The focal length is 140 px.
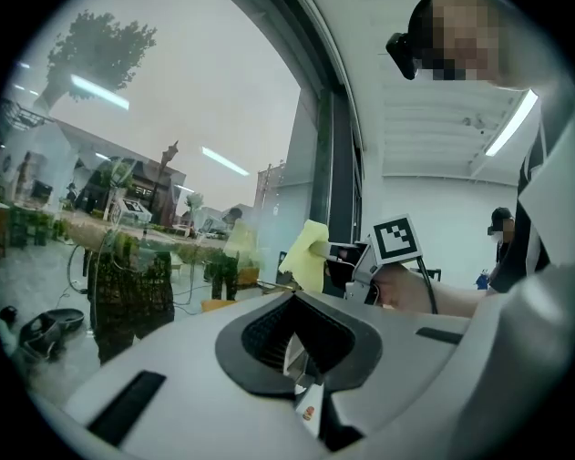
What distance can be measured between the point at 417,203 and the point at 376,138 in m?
1.515

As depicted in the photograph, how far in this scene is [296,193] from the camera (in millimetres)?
707

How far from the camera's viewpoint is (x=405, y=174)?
6.389 ft

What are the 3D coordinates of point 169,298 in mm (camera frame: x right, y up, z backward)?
(-327, -192, -295)

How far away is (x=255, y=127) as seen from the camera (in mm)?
480

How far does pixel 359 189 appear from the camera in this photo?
1255mm

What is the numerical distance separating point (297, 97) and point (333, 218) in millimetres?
785

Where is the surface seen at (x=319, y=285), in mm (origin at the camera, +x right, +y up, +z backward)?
(68, -120, -279)

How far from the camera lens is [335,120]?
0.765 m

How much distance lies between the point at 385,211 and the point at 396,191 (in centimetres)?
47.0

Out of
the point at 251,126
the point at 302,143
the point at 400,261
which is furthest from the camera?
the point at 302,143

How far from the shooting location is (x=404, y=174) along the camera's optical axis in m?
1.965

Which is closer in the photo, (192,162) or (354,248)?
(354,248)

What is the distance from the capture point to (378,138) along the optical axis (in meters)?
1.327

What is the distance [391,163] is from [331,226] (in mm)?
2391

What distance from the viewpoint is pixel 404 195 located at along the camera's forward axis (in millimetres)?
2024

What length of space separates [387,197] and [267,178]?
255.3 centimetres

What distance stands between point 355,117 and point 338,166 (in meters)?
0.441

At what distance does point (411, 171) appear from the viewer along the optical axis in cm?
187.7

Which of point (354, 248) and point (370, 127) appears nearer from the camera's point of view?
point (354, 248)

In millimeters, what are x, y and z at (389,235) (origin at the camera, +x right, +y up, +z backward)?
(143, -9, -166)

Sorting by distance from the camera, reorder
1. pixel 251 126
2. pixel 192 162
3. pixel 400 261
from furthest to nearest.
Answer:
pixel 251 126
pixel 192 162
pixel 400 261

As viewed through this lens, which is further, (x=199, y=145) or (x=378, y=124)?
(x=378, y=124)
